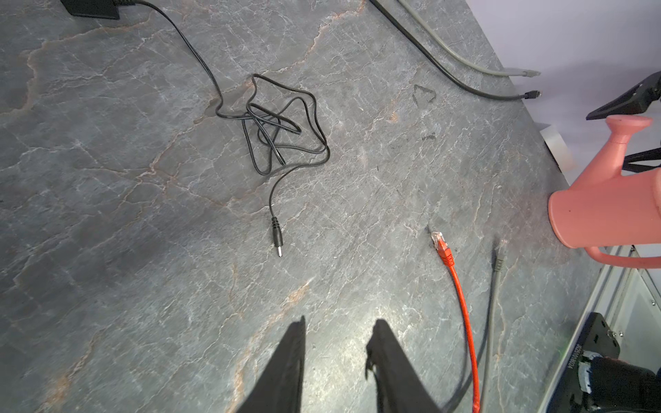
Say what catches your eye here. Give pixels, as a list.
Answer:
- red cable [465,310]

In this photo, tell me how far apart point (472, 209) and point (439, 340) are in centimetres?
17.1

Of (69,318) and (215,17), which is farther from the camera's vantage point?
(215,17)

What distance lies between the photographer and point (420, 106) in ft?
1.106

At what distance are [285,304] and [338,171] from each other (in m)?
0.141

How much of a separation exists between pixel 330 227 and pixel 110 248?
0.182 metres

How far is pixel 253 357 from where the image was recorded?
0.198 m

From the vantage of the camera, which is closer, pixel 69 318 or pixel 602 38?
pixel 69 318

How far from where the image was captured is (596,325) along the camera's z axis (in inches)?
14.49

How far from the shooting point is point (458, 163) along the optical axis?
1.118ft

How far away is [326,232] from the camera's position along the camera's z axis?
0.246 meters

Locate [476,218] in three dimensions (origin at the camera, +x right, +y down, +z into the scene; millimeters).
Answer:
(202, 20, 331)

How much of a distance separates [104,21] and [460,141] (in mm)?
428

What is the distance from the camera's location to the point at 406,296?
264mm

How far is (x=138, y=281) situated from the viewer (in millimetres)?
181

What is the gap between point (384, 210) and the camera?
277mm

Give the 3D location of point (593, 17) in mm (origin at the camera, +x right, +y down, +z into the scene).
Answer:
(429, -289, 385)

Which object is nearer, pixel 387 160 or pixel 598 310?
pixel 387 160
